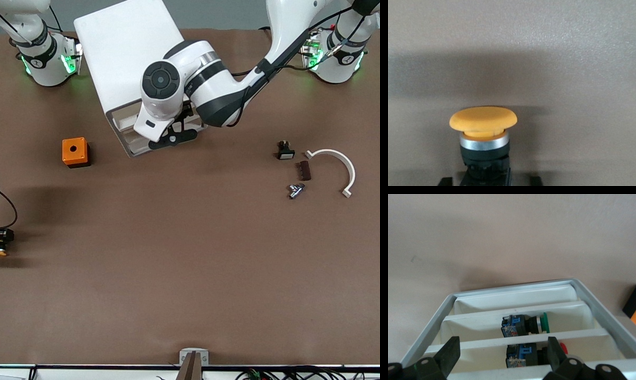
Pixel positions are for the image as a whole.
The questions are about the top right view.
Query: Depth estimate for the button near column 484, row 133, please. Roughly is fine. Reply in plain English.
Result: The camera's distance to the button near column 484, row 133 comes out to 5 inches.
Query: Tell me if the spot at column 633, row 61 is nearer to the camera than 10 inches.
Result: Yes.
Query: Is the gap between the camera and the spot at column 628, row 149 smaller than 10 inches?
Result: Yes.
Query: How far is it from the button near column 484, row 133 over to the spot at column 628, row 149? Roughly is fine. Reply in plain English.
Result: The segment joining the button near column 484, row 133 and the spot at column 628, row 149 has a length of 4 inches.
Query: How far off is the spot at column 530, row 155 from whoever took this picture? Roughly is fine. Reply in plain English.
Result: The camera depth at the spot at column 530, row 155 is 6 inches.
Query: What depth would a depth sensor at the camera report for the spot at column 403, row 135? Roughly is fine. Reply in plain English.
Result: Looking through the camera, the spot at column 403, row 135 is about 6 inches away.
